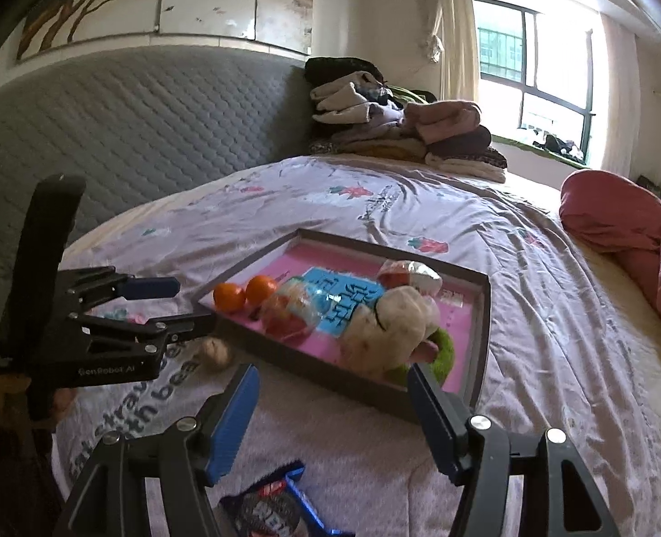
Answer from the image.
Q: The spot at pixel (398, 414) and the spot at pixel (455, 288): how much farther off is the second one, in centimetres?
A: 15.7 cm
Q: Find the real distance, not the image one, between the spot at pixel (555, 261) and the spot at pixel (398, 414). Answer in centimetres.
A: 48.6 cm
Q: Find the distance between the spot at pixel (254, 188) and the camera. Answer in centimetres.
A: 73.9 cm
